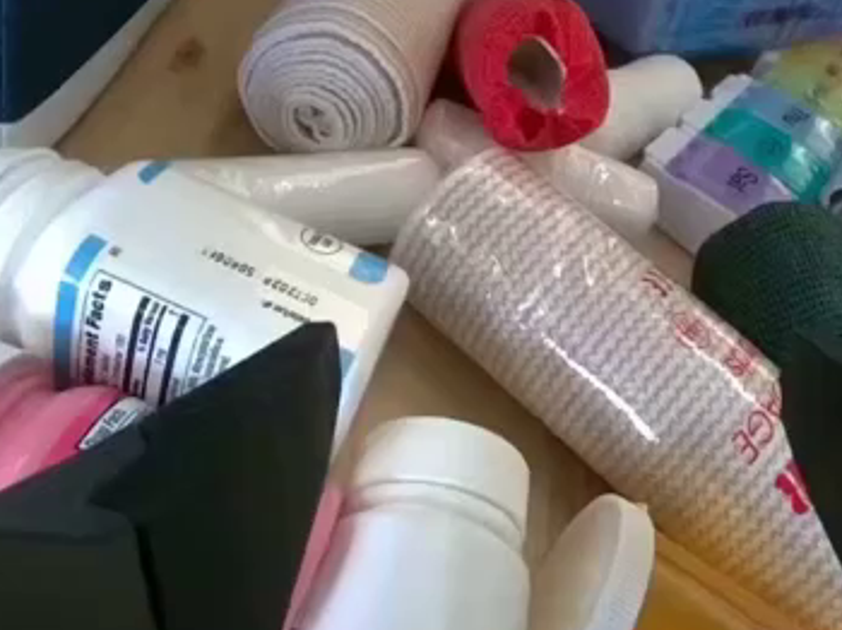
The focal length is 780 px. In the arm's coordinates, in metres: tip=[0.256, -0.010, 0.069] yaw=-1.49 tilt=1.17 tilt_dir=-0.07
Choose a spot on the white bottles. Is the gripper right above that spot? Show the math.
White bottles: at (431, 547)
Spot straight below the gripper: (452, 512)
Offset right in the picture ≈ -0.005 m
Offset up in the picture ≈ -0.008 m
Picture right, in the arm's axes = (cos(yaw), sin(yaw)) = (cos(-1.49), sin(-1.49)) = (0.081, -0.997)
Picture up, in the arm's axes = (-sin(yaw), cos(yaw)) = (0.997, 0.081)
Move = offset right * picture right + offset up * picture up = -0.005 * (0.081, -0.997) + (-0.008) * (0.997, 0.081) = (-0.008, 0.004) m
Goal = tip + move = (0.256, -0.010) + (-0.008, 0.004) = (0.248, -0.006) m
Length of the move = sqrt((-0.008)^2 + 0.004^2) = 0.009 m
Lined up (within 0.02 m)? 0.009 < 0.02, so yes
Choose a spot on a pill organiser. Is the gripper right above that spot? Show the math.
Pill organiser: at (799, 119)
Spot straight below the gripper: (452, 512)
Offset right in the picture ≈ 0.138 m
Offset up in the picture ≈ 0.184 m
Picture right, in the arm's axes = (cos(yaw), sin(yaw)) = (cos(-1.49), sin(-1.49)) = (0.081, -0.997)
Picture up, in the arm's axes = (-sin(yaw), cos(yaw)) = (0.997, 0.081)
Move = offset right * picture right + offset up * picture up = 0.138 * (0.081, -0.997) + 0.184 * (0.997, 0.081) = (0.195, -0.123) m
Goal = tip + move = (0.256, -0.010) + (0.195, -0.123) = (0.451, -0.133) m
Length of the move = sqrt(0.195^2 + (-0.123)^2) = 0.231 m
Lined up (within 0.02 m)? 0.231 >= 0.02, so no
